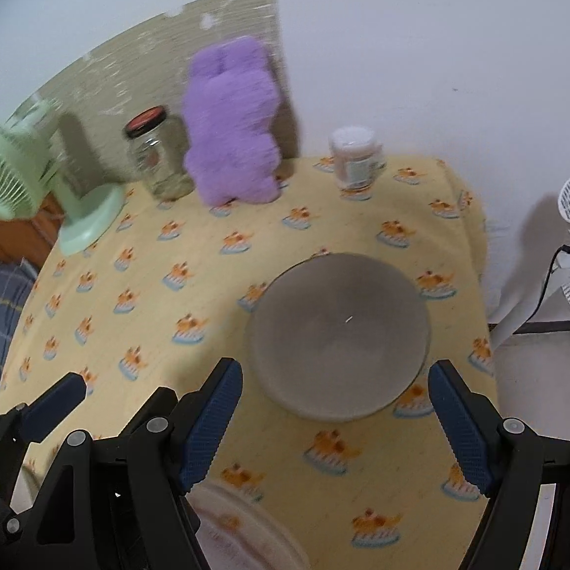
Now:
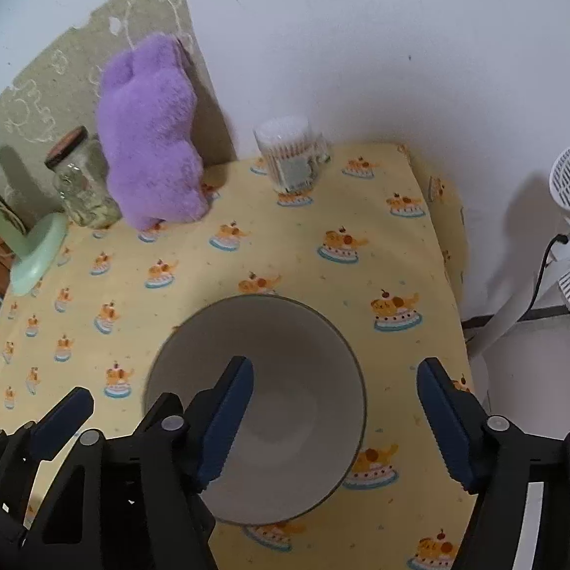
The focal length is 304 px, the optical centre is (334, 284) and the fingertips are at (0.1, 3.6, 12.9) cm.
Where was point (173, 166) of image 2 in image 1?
[258, 153]
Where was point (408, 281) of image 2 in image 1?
[446, 264]
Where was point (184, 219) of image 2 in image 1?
[257, 200]
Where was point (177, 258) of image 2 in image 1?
[252, 231]
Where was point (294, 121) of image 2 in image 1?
[364, 132]
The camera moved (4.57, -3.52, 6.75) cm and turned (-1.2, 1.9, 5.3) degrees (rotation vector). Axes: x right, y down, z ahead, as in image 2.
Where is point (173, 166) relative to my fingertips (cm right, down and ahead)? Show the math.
Same point in image 1: (258, 153)
Lens distortion: too large to triangulate
Estimated depth: about 25.6 cm
Right of the camera: about -16.0 cm
Down from the camera: about -11.8 cm
Offset = (right, down, depth) - fingertips = (-16.0, -11.8, 25.6) - (0.1, 3.6, 12.9) = (-16.1, -15.4, 12.7) cm
Between the fingers? no
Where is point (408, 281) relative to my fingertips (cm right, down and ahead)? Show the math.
Same point in image 1: (446, 264)
Lens distortion: small
Corrected for the turn = (446, 264) rotated by (1.2, -1.9, -5.3) degrees = (432, 248)
Parallax in y = 248 - 281 = -33 px
Pixels from centre = 248 - 284 = -36 px
Depth = (focal length * move down - pixels from centre * move ahead) / parallax = (304 * (-3.52) - (-36) * 6.75) / (-33) = (-1070.08 - (-243)) / (-33) = -827.08 / (-33) = 25.1 cm
Right of the camera: about 6.3 cm
Down from the camera: about -0.3 cm
Offset = (right, down, depth) - fingertips = (6.3, -0.3, 25.1) - (0.1, 3.6, 12.9) = (6.2, -3.9, 12.2) cm
Between the fingers? no
